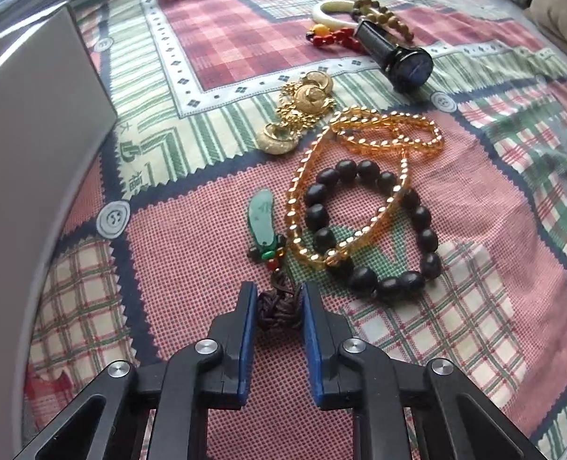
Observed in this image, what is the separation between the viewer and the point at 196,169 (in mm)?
158

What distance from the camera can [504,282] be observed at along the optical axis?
5.09 inches

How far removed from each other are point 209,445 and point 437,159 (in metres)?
0.202

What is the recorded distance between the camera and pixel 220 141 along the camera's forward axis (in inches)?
6.58

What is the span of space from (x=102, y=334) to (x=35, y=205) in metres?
0.079

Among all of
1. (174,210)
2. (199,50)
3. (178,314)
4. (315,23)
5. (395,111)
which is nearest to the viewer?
(178,314)

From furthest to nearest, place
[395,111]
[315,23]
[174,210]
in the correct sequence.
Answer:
[315,23] → [395,111] → [174,210]

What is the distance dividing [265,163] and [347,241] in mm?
65

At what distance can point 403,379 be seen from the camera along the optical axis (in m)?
0.072

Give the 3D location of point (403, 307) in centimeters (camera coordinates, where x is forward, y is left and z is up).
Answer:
(12.8, -5.7, -3.8)

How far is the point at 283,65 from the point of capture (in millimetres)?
202

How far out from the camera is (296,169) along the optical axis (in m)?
0.159

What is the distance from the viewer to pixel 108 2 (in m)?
0.279

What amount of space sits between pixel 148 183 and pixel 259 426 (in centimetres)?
13.8

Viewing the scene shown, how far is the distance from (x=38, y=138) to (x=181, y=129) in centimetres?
9.2

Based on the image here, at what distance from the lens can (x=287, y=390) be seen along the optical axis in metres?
0.112

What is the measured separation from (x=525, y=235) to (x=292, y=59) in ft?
0.715

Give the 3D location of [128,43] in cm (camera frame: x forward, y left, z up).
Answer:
(22.8, 16.5, 19.6)

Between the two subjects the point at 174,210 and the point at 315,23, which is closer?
the point at 174,210

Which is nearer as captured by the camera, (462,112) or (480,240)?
(480,240)

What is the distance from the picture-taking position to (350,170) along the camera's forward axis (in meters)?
0.151

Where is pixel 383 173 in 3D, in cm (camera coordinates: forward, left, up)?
(14.9, -5.5, 3.0)

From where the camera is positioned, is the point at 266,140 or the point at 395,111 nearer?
the point at 266,140
